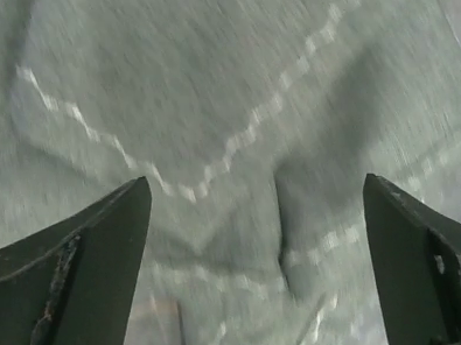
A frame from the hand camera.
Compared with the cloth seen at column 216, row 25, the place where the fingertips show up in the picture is lower.
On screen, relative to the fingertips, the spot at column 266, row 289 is lower.
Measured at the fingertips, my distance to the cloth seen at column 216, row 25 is 11.5 centimeters.
